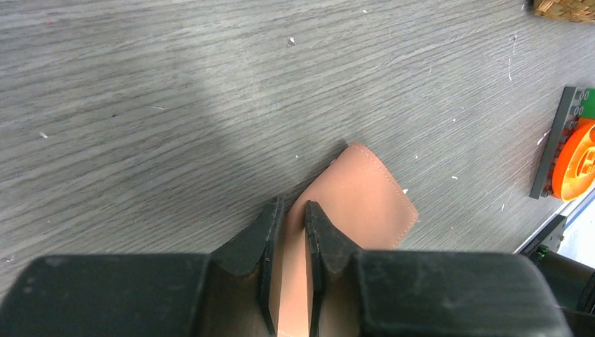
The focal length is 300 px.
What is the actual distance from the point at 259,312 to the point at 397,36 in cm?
15.6

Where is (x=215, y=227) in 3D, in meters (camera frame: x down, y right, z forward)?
(0.026, -0.037, 0.136)

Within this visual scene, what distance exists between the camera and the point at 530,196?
14.00 inches

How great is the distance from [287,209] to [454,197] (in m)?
0.168

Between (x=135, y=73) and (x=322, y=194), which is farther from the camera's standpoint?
(x=322, y=194)

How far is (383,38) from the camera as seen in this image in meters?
0.160

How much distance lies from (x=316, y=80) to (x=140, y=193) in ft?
0.298

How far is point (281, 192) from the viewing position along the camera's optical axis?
0.152 m

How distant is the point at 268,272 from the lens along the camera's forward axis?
0.266ft

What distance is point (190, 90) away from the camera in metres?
0.114

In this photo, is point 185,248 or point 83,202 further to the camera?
point 185,248

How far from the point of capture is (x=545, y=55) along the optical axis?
0.273 m

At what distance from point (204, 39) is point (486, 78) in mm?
215

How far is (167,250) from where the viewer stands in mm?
127

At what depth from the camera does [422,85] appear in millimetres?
188

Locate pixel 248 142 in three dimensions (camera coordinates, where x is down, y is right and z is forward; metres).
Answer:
(-0.012, -0.021, 0.134)

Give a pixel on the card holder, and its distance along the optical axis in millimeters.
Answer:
[365, 193], 161 millimeters

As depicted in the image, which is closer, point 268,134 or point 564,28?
point 268,134
